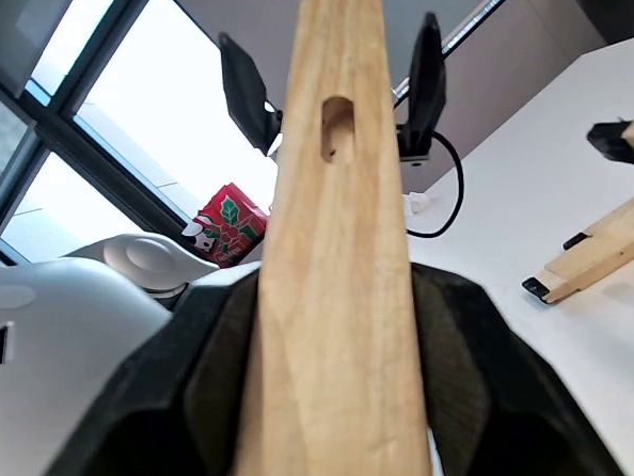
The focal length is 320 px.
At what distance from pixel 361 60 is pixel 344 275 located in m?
0.087

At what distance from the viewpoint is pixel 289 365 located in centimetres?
7.3

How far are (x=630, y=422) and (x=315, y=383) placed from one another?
24.4cm

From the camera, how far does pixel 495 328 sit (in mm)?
60

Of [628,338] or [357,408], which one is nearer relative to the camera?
[357,408]

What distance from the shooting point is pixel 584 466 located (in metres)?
0.041

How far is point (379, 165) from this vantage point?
10.3cm

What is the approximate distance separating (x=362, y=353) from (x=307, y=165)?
0.061 meters

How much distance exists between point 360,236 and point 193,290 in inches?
1.80

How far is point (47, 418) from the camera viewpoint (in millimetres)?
113

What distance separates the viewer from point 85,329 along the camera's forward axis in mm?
142

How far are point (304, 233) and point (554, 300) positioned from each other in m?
0.318

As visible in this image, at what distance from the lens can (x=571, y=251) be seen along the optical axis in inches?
12.67

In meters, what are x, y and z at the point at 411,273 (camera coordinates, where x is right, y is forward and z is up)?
(0.025, 0.085, -0.010)

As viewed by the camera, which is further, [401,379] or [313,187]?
[313,187]

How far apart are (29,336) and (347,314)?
133mm

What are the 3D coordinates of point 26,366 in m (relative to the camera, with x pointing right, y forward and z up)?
(-0.110, 0.121, -0.049)

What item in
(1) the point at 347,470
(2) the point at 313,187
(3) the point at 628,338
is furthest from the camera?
(3) the point at 628,338

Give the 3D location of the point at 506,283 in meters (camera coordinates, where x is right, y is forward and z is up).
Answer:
(0.222, 0.372, -0.053)

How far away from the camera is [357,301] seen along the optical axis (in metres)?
0.080

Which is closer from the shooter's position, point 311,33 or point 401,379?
point 401,379

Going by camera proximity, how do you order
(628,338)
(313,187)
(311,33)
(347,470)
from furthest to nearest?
(628,338) > (311,33) > (313,187) > (347,470)

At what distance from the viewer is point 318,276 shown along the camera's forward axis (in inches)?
3.36
